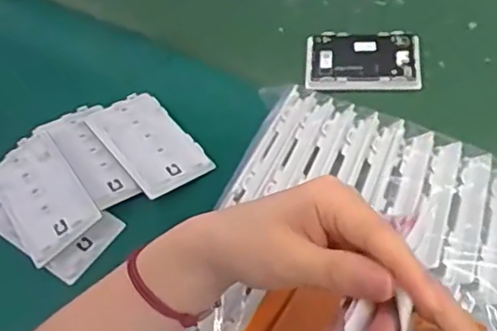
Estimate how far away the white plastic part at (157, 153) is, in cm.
51.0
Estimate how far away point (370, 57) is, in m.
0.57
